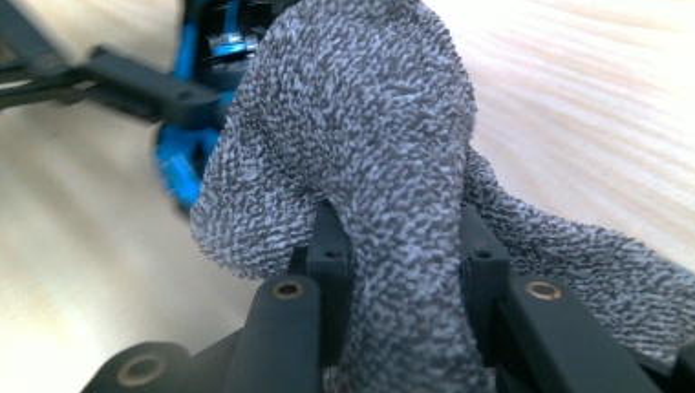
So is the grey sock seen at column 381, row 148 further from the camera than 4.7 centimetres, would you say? yes
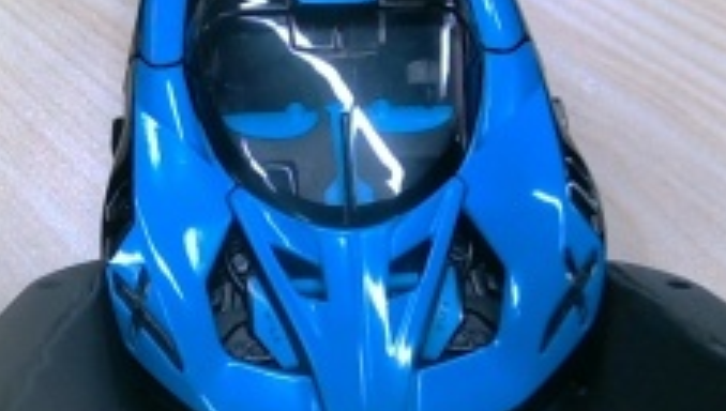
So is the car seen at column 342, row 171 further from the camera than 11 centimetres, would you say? no
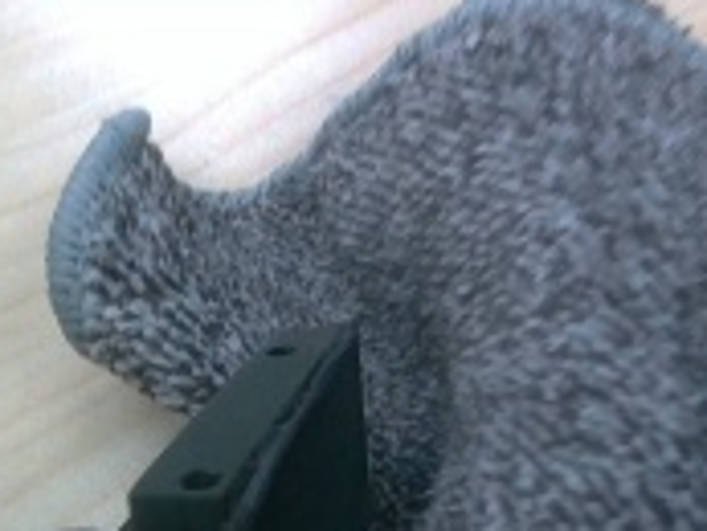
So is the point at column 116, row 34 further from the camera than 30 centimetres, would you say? no
